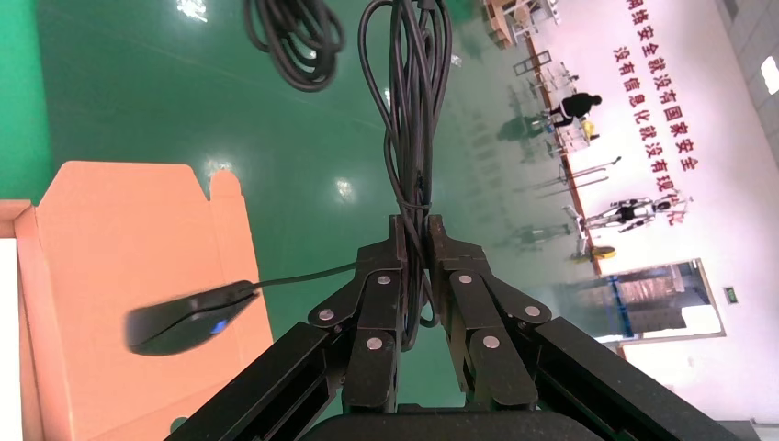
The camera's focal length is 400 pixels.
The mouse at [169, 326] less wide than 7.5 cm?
yep

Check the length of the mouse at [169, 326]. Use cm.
13.6 cm

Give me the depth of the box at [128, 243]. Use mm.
427 mm

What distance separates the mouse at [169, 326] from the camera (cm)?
44.2 cm

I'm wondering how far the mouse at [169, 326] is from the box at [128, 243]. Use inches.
4.0 in

